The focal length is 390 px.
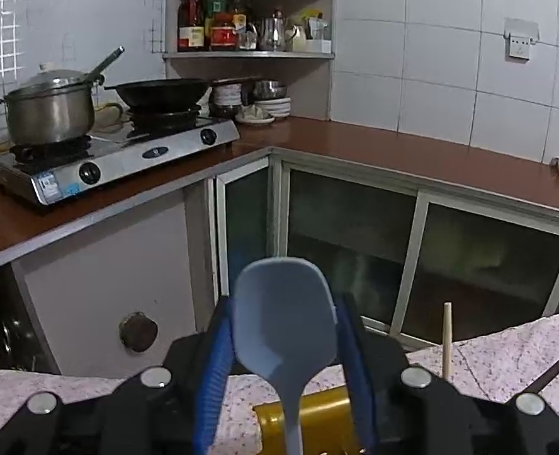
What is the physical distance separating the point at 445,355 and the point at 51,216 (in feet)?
2.609

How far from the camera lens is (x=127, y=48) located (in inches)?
51.93

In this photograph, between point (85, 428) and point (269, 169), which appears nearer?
point (85, 428)

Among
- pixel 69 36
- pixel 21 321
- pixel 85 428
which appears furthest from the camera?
pixel 69 36

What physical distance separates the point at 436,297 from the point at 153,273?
89.8 centimetres

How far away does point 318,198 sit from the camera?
133.1 centimetres

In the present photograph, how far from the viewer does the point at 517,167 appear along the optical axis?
121.5cm

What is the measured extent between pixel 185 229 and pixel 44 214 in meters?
0.478

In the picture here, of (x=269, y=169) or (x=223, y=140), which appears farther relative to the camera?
(x=269, y=169)

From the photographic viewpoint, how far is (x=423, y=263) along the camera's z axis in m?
1.173

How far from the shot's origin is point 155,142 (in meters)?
0.974

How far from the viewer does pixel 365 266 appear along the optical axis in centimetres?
133.5

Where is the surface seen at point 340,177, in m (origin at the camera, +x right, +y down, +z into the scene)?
(0.192, -0.157, 1.207)

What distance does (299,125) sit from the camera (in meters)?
1.623

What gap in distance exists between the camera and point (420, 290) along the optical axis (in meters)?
1.210

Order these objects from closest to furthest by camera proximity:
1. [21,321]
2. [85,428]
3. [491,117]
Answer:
[85,428] < [21,321] < [491,117]

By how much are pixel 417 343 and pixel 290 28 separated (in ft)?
4.438

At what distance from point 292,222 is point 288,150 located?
0.931ft

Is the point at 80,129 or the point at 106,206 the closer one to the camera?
the point at 106,206

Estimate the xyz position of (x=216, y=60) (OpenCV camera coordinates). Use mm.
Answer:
(-293, -762, 1646)

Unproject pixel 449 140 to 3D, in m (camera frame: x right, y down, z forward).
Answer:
(0.719, -0.359, 1.504)

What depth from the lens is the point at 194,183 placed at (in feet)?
3.577

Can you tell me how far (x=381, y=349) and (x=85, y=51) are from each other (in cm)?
145.5
